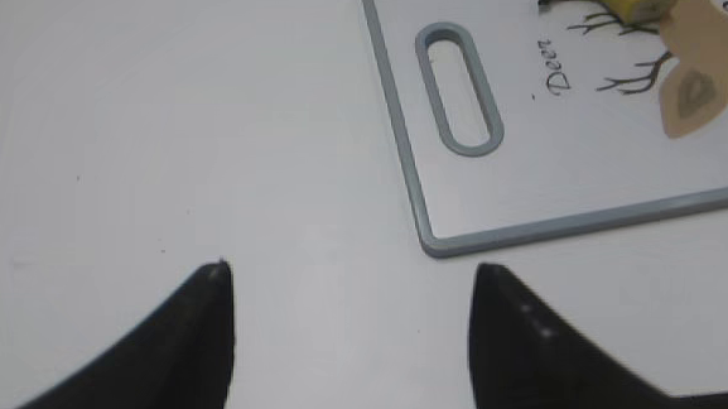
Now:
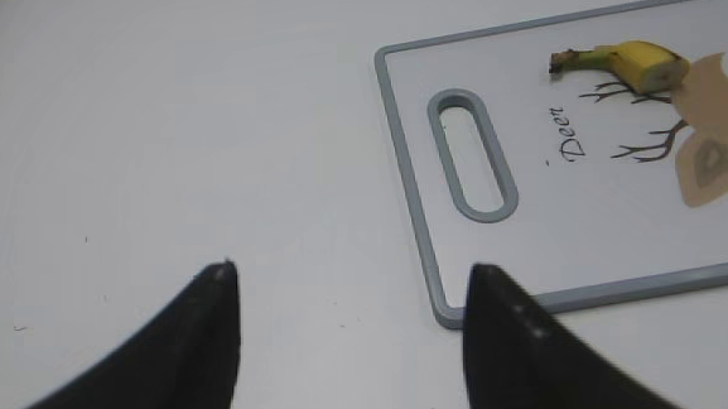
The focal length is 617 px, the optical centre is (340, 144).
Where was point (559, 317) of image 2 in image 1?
[539, 246]
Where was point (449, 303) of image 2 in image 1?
[435, 234]
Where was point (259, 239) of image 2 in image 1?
[249, 174]
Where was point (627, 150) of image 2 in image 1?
[612, 83]
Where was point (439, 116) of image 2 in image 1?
[427, 50]
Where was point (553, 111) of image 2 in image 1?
[540, 44]
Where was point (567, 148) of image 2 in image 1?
[553, 81]
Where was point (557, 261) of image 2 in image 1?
[539, 193]
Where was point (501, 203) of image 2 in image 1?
[487, 137]
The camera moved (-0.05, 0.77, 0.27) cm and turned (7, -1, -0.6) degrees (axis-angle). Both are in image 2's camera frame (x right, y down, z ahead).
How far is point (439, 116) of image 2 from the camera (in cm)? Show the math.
Match in image 1: (427, 50)
Lens distortion: small
Corrected for the turn = (427, 50) rotated by (-7, 1, 0.6) degrees = (438, 127)
Disparity in y = 127 - 116 = 11 px
Pixels from centre = 127 - 144 = -17 px
Depth = (focal length * move down - pixels from centre * move ahead) / disparity = (617 * 0.77 - (-17) * 0.27) / 11 = (475.09 - (-4.59)) / 11 = 479.68 / 11 = 43.6 cm
